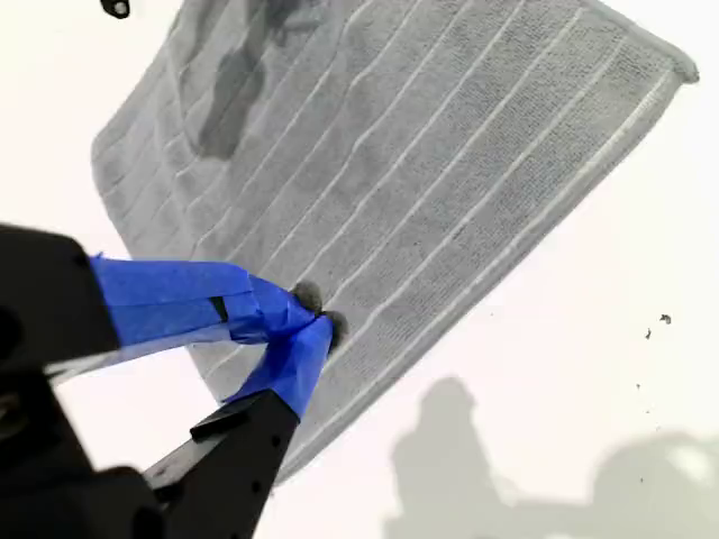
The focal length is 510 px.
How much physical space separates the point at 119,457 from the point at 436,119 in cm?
30.8

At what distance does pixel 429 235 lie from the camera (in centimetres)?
23.6

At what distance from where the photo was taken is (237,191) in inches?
11.85

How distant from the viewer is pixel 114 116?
1.244 ft

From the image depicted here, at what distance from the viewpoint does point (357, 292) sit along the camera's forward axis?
253mm

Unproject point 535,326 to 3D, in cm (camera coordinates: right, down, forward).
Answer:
(7.3, 2.4, 21.6)

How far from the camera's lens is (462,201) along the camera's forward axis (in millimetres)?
230

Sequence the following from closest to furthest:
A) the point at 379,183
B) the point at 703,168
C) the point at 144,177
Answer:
the point at 703,168
the point at 379,183
the point at 144,177

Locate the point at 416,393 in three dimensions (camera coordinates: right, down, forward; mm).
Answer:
(25, 60, 244)

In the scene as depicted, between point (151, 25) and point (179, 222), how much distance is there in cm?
15.1

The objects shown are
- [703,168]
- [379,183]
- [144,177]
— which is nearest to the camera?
[703,168]

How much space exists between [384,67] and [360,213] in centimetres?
7.2

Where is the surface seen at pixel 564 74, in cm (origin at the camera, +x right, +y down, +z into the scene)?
(8.3, -8.0, 21.1)

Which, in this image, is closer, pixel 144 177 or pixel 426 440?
pixel 426 440

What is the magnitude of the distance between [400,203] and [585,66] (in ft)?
0.315

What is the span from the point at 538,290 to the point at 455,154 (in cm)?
7.1

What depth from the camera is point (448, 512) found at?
0.234 metres

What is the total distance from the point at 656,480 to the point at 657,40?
16.6 cm

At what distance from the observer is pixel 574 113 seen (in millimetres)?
208

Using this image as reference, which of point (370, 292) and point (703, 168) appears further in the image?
point (370, 292)

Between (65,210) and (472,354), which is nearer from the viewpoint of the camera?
(472,354)

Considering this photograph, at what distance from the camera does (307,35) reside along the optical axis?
0.276 metres

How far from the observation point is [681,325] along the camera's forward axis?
0.618ft
